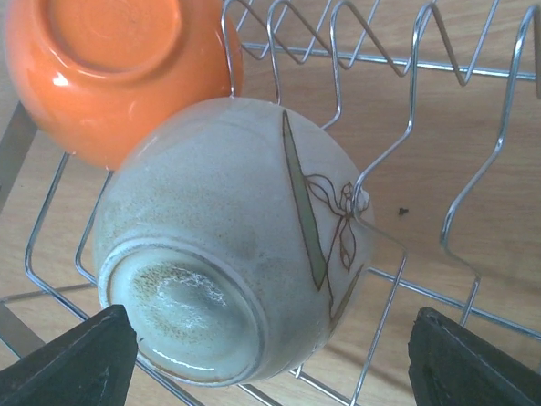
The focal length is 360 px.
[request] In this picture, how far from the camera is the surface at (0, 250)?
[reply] ~14.0 in.
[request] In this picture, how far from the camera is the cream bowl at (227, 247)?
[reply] ~4.0 in.
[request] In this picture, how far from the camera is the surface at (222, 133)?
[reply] ~4.7 in.
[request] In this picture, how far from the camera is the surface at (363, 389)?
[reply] ~7.4 in.
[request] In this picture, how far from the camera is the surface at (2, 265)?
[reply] ~13.7 in.
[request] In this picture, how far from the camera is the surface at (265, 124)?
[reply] ~4.8 in.
